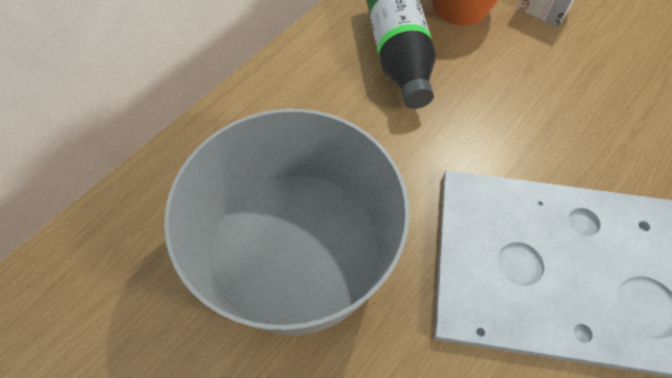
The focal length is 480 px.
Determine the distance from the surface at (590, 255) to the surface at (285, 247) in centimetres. approx. 26.4 cm
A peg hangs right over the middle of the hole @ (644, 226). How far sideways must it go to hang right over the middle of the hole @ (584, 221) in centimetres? approx. 5.2 cm
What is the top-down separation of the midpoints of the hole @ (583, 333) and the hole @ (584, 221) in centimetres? approx. 10.1 cm
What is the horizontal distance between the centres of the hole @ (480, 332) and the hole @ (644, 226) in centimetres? approx. 18.3 cm
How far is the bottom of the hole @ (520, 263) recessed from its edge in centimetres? approx. 0.4 cm
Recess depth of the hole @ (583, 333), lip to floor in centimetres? approx. 0.5 cm
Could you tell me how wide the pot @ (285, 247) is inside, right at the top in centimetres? approx. 17.1 cm
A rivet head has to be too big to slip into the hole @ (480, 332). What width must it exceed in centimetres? approx. 0.7 cm
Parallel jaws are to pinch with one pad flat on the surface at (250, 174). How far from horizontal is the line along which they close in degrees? approx. 9 degrees
